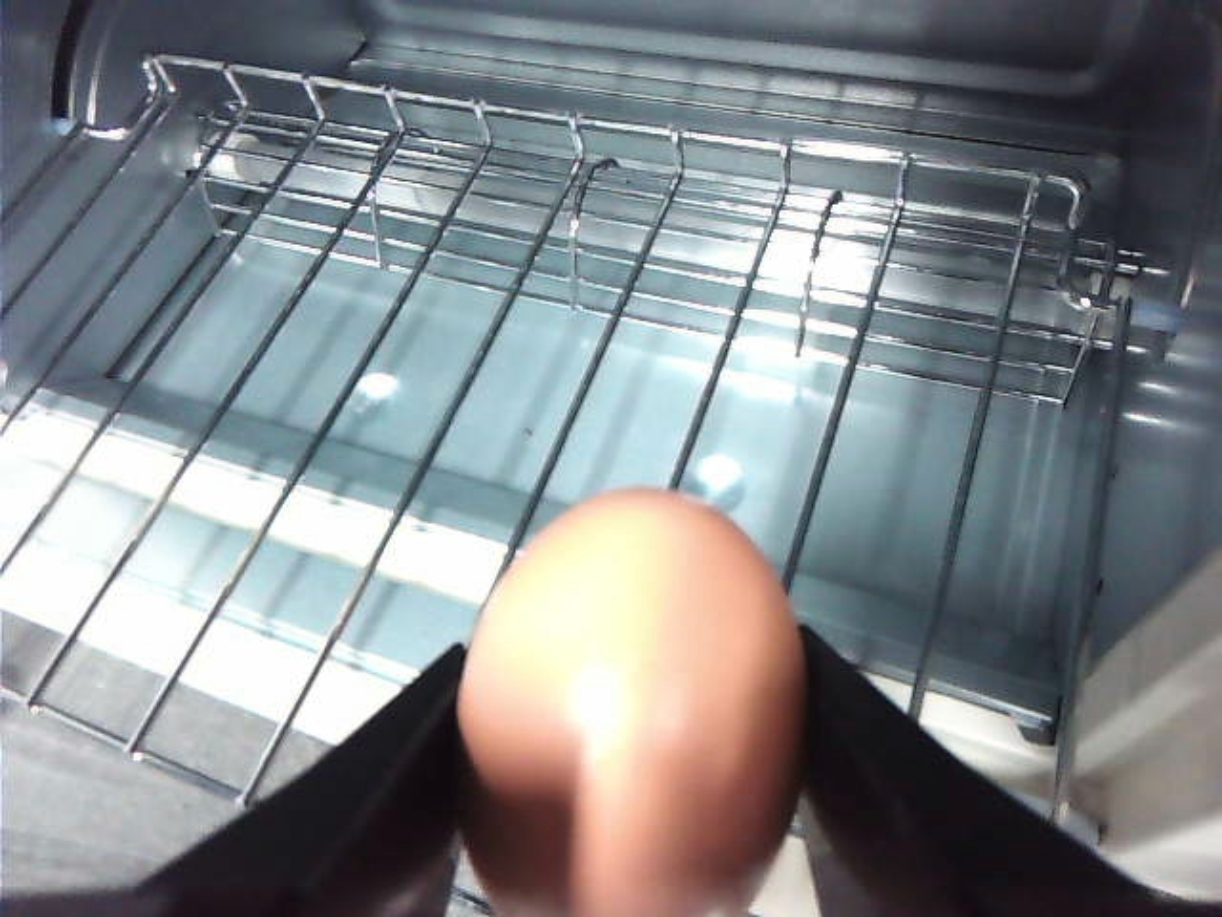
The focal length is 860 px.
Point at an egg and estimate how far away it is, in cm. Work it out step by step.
Pixel: (634, 686)
Opposite edges: (459, 703), (802, 703)
Span in pixels = 802 - 459 = 343 px
Real span ≈ 3.9 cm
Distance from the camera = focal length * real span / span in pixels = 860 * 3.9 / 343 = 9.8 cm
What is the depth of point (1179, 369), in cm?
18.6
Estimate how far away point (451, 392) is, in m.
0.26
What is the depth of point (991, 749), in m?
0.17
